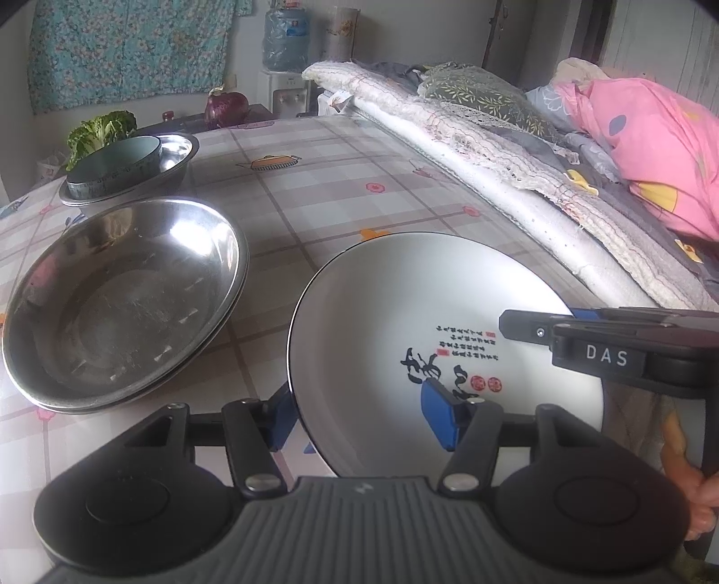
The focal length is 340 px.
Q1. Could you estimate how far pixel 261,27 is from the camera, in mm? Just the number.
A1. 1369

Q2. am i right that pixel 170,92 is further from camera than pixel 355,54
A2. no

Q3. At what distance from the camera does pixel 423,261 appear, in mm? Just the number.
A3. 211

Q4. What is the Euclidean distance between pixel 341,158 and pixel 554,132, in mm? Just the number.
A4. 427

Q5. How far off is pixel 554,132 from whoever took this picture, in mm? Just the number.
A5. 494

Q6. Pixel 341,158 is it farther from camera than pixel 447,345?
A6. yes

